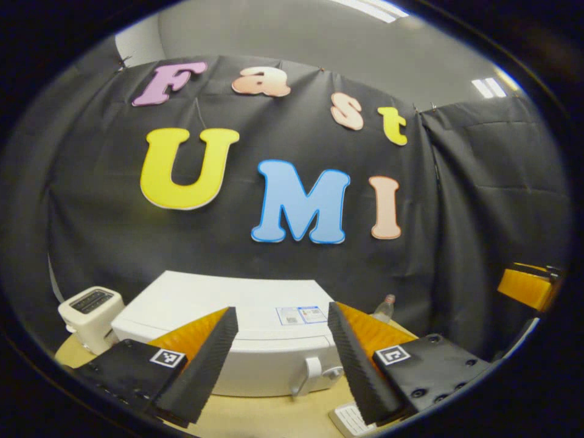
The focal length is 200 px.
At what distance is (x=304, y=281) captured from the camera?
1.707 ft

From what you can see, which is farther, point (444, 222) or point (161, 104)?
point (444, 222)

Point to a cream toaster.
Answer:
(91, 316)

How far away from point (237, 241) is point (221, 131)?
0.45 metres

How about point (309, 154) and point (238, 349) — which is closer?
point (238, 349)

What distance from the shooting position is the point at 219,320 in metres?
0.11

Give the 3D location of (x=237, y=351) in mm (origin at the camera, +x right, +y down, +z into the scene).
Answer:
(-72, 209, 201)

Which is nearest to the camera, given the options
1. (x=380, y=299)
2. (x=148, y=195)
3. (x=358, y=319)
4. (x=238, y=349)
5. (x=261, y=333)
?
(x=358, y=319)

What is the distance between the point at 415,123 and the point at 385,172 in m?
0.55

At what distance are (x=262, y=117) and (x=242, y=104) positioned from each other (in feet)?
0.35

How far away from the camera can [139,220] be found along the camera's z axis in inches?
19.55

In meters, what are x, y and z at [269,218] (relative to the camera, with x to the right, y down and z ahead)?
(-0.076, -0.004, 0.663)

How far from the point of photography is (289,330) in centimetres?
27.1

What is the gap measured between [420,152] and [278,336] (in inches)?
46.50

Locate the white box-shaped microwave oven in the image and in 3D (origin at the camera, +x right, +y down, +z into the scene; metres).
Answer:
(263,367), at (-0.040, 0.262, 0.215)

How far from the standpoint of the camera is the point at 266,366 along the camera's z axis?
0.708 ft

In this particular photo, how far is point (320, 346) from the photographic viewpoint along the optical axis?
235mm

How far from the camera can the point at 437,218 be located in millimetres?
839

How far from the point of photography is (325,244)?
0.71 meters
